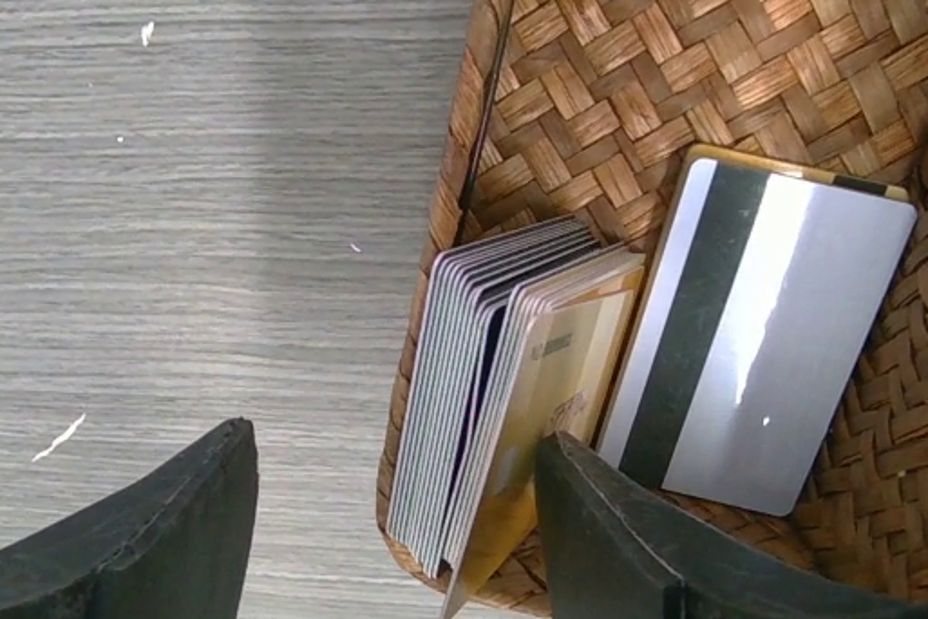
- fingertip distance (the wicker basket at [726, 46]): 125 millimetres
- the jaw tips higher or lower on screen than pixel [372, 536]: higher
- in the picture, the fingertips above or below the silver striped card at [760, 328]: below
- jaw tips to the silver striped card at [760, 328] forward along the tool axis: 46 millimetres
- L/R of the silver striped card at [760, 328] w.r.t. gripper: right
